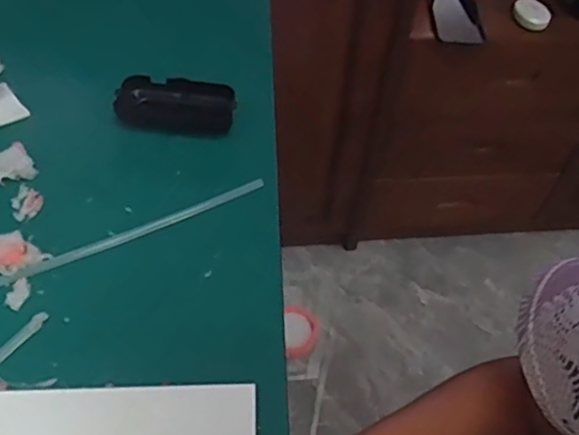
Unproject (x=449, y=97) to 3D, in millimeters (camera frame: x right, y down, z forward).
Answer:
(281, -210, 1076)

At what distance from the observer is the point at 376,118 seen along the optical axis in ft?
3.678

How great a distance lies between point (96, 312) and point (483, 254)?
112.2 cm

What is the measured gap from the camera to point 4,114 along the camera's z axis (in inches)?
23.47

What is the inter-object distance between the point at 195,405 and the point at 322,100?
2.446ft

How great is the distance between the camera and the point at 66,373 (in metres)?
0.461

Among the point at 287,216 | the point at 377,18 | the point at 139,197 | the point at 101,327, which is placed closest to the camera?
the point at 101,327

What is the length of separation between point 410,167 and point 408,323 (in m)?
0.338

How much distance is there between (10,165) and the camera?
55.4 centimetres

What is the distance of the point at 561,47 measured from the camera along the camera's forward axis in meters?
1.015

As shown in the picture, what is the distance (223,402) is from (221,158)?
0.779 feet

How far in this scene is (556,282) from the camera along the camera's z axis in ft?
1.320

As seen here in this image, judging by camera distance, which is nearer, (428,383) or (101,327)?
(101,327)

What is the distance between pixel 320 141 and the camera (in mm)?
1185

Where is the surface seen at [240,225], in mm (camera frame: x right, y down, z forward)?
(-42, 7, 534)

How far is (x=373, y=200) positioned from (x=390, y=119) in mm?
242

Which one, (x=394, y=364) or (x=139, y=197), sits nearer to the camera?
(x=139, y=197)

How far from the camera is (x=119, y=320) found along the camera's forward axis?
0.487 metres

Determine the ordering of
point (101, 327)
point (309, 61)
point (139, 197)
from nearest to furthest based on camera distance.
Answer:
point (101, 327)
point (139, 197)
point (309, 61)

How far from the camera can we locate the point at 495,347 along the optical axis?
1315 mm

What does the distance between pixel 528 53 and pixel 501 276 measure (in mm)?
574

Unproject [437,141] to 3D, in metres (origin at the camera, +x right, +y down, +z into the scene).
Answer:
(0.281, -0.144, 1.167)

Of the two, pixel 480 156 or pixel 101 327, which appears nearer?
pixel 101 327
